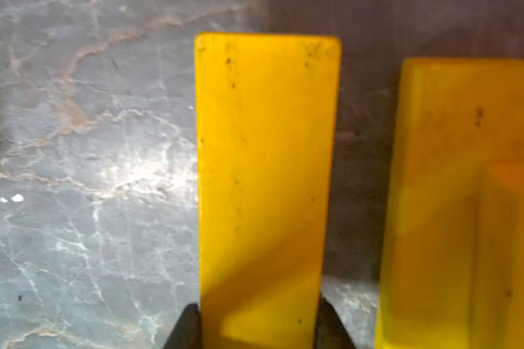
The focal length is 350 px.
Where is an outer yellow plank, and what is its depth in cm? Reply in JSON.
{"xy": [268, 77], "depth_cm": 7.5}
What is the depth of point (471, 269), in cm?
9.3
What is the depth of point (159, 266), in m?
0.125
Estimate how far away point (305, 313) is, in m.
0.086
